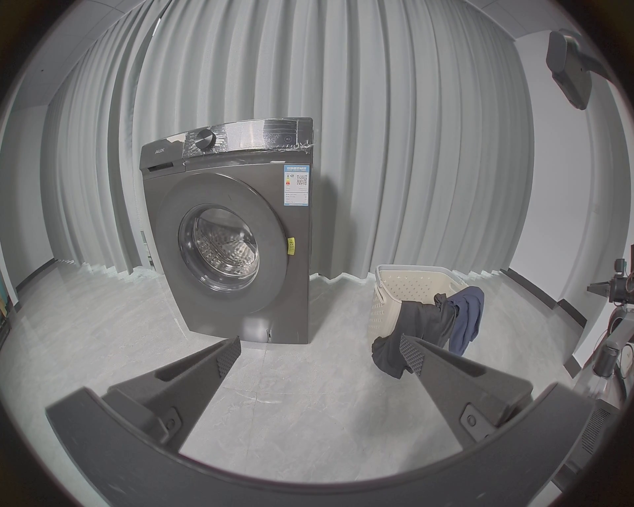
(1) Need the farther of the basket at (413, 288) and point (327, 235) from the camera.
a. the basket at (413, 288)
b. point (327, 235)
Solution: b.
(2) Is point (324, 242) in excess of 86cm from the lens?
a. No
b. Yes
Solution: b.
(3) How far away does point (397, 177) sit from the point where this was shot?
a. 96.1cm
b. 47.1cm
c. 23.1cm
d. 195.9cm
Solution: a.
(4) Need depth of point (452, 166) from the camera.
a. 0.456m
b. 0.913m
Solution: b.
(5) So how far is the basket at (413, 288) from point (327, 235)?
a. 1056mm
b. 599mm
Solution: b.
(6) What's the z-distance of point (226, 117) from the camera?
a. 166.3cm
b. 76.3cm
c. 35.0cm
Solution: b.
